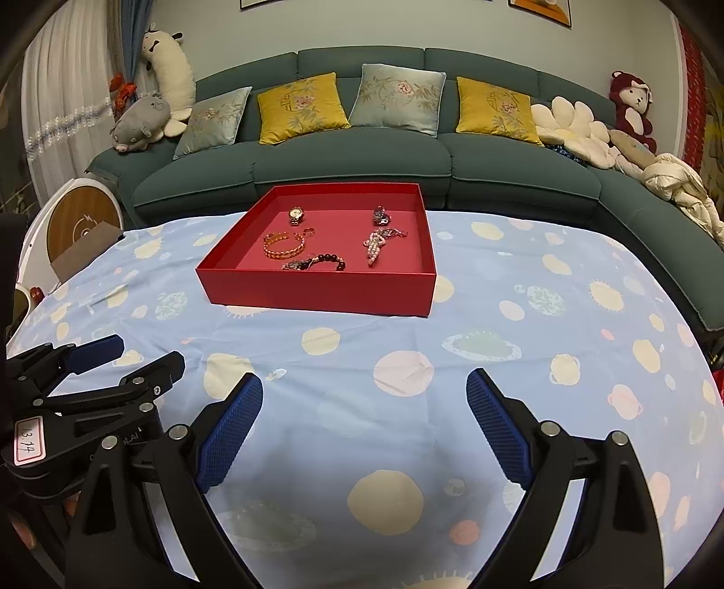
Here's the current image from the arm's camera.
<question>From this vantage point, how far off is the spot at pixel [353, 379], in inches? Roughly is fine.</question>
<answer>8</answer>
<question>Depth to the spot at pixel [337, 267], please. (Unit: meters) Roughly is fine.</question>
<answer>0.32</answer>
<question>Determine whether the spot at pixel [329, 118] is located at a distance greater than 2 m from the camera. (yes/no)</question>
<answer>No.</answer>
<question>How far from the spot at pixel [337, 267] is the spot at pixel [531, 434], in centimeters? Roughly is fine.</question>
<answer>27</answer>
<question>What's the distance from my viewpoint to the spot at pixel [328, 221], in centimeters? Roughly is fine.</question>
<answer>42</answer>
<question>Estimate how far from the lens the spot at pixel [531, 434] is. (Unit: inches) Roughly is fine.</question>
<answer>3</answer>
